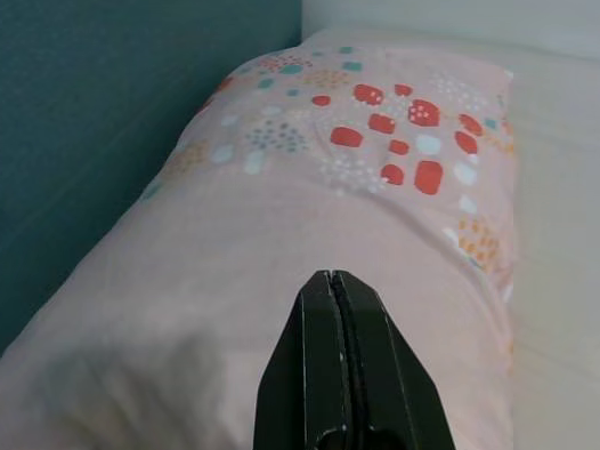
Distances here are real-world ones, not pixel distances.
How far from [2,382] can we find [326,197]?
0.27 m

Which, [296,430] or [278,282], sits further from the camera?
[278,282]

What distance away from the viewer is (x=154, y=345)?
0.29m

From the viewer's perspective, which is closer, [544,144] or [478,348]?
[478,348]

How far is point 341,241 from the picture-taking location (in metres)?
0.34

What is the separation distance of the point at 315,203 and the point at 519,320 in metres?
0.22

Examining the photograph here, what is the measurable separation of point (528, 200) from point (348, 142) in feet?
0.79

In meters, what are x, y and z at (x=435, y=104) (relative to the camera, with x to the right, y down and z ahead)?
(0.138, -0.123, 0.475)

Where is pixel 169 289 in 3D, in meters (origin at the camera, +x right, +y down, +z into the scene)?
(-0.090, 0.045, 0.318)

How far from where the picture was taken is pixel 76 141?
42.2cm

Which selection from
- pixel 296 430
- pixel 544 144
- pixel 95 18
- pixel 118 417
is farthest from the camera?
pixel 544 144

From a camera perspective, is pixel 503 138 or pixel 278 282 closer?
pixel 278 282

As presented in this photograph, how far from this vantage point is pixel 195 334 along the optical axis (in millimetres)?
294

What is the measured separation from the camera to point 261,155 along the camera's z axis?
40.5 cm

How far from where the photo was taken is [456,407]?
0.924 ft

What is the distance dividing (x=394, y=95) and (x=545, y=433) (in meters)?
0.33

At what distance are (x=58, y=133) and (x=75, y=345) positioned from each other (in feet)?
0.64

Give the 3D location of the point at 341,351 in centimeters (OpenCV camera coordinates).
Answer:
(0.7, 2.1, 7.8)

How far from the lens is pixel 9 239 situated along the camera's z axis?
15.26 inches

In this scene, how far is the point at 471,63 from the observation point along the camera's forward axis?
0.58m

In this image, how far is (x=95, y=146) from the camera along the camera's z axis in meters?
0.45

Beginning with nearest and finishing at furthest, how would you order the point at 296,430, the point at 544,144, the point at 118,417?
1. the point at 296,430
2. the point at 118,417
3. the point at 544,144

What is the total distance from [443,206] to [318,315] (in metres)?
0.32
